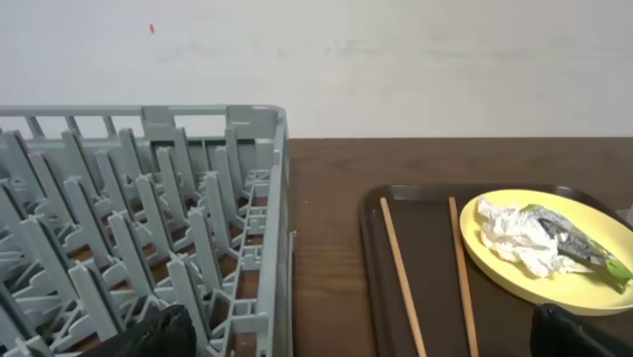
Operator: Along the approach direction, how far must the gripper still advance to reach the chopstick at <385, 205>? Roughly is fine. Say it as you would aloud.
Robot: three hundred twelve millimetres
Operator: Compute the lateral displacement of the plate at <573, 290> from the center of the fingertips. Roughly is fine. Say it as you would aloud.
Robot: one hundred ninety-five millimetres right
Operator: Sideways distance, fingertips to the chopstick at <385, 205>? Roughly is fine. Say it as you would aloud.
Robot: thirty millimetres right
